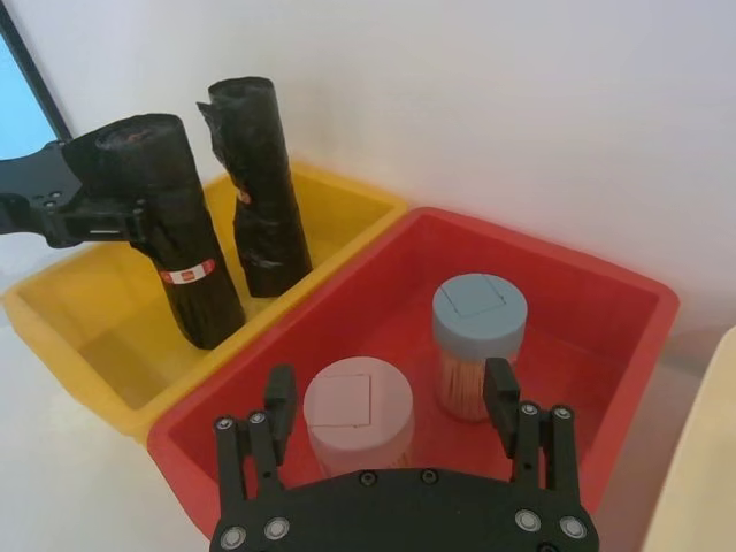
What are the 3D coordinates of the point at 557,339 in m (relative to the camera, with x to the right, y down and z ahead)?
(0.132, 0.044, 0.309)

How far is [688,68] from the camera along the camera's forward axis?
210mm

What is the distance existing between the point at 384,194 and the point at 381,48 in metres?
0.105

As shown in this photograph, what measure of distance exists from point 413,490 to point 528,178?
234 millimetres

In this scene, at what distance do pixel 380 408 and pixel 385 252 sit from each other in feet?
0.445

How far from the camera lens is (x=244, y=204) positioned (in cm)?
31.6

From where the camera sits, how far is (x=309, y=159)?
407mm

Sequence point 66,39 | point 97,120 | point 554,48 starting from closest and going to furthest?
1. point 554,48
2. point 66,39
3. point 97,120

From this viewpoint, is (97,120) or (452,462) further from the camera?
(97,120)

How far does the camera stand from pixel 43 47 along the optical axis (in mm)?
590

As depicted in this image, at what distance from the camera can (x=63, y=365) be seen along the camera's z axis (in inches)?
9.77

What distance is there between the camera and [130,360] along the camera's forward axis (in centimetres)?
33.6

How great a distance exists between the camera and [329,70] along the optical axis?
0.334 metres

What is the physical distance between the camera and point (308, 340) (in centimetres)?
27.2

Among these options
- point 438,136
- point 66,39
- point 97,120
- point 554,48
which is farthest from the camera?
point 97,120

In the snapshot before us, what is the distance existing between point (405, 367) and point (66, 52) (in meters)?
0.582

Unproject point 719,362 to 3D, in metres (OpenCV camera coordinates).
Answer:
(0.160, 0.039, 0.203)

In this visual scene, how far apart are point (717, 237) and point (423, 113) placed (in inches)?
7.37

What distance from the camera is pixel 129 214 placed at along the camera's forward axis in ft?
0.789

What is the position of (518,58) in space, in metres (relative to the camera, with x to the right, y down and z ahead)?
(0.084, -0.121, 0.248)

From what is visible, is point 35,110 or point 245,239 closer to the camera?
point 245,239

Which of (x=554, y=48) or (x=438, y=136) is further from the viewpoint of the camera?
(x=438, y=136)

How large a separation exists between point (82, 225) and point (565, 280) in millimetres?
282
